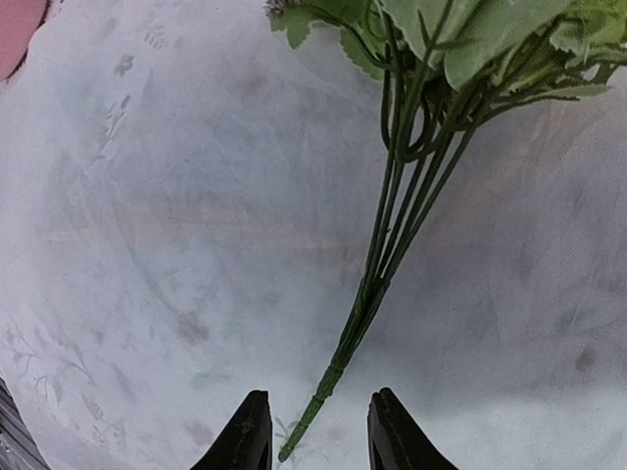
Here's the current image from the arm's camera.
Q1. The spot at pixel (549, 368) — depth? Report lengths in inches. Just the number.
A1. 4.3

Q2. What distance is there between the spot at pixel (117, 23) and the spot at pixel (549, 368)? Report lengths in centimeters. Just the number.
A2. 32.7

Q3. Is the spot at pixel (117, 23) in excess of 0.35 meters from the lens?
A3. No.

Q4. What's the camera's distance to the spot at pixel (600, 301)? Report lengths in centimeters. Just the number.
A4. 10.4

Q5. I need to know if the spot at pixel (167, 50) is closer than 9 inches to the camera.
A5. Yes.

